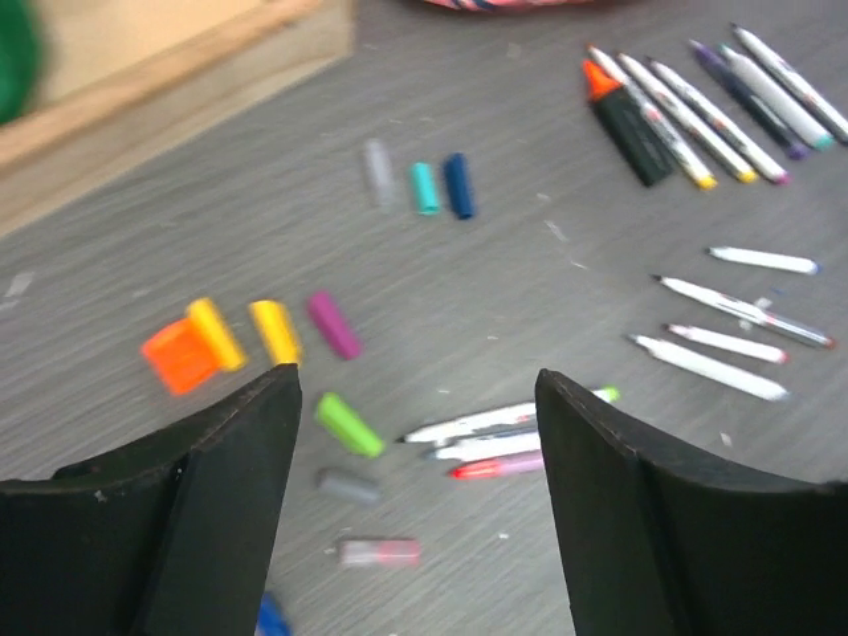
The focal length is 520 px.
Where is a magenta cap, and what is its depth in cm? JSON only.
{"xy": [322, 308], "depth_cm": 28.8}
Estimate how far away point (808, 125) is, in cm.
38.7
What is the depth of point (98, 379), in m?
0.267
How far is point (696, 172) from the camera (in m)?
0.360
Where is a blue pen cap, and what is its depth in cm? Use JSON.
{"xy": [455, 166], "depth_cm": 32.3}
